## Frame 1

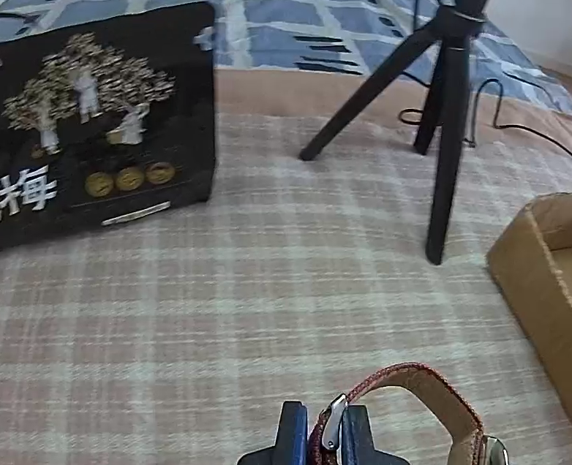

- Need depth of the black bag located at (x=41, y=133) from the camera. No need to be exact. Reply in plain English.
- The picture puts the black bag located at (x=41, y=133) at a depth of 9in.
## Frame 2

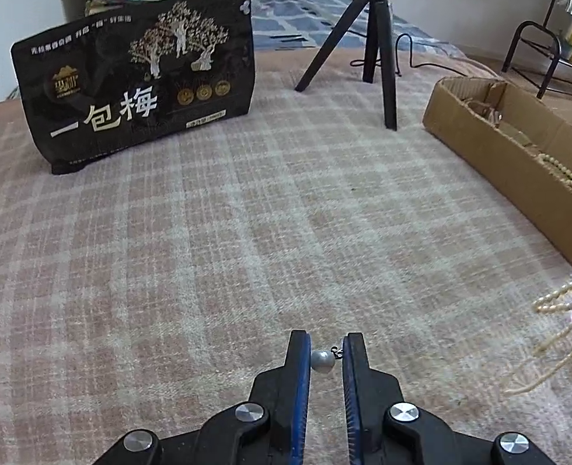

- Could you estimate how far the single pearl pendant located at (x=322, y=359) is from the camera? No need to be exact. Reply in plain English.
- The single pearl pendant located at (x=322, y=359) is at a depth of 5in.
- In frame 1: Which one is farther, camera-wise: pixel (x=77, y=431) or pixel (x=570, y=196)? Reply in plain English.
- Of pixel (x=77, y=431) and pixel (x=570, y=196), the more distant from the viewpoint is pixel (x=570, y=196).
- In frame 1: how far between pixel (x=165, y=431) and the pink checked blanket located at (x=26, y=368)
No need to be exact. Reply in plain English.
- From pixel (x=165, y=431) to the pink checked blanket located at (x=26, y=368) it is 4in.
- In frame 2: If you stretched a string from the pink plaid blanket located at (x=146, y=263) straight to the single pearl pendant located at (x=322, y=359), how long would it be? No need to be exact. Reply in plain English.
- Going straight from the pink plaid blanket located at (x=146, y=263) to the single pearl pendant located at (x=322, y=359) covers 7in.
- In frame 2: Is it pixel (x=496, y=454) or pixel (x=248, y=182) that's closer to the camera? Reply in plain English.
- Looking at pixel (x=496, y=454) and pixel (x=248, y=182), what sits nearer the lens is pixel (x=496, y=454).
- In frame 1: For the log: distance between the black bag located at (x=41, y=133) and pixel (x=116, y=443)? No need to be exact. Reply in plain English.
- distance from the black bag located at (x=41, y=133) to pixel (x=116, y=443) is roughly 7in
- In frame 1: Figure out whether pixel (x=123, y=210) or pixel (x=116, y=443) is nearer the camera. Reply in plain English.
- Looking at pixel (x=116, y=443) and pixel (x=123, y=210), what sits nearer the lens is pixel (x=116, y=443).
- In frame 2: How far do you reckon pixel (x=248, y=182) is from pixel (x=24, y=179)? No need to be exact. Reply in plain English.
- The vector from pixel (x=248, y=182) to pixel (x=24, y=179) has a length of 10in.
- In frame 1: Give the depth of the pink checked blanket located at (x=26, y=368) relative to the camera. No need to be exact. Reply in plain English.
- The camera sees the pink checked blanket located at (x=26, y=368) at a depth of 9in.
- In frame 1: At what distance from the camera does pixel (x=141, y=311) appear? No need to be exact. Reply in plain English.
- The camera depth at pixel (x=141, y=311) is 10in.
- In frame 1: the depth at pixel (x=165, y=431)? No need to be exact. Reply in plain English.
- Measured from the camera, pixel (x=165, y=431) is 8in away.
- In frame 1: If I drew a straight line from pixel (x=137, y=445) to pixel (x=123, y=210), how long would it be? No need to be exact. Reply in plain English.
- The 3D distance between pixel (x=137, y=445) and pixel (x=123, y=210) comes to 6in.
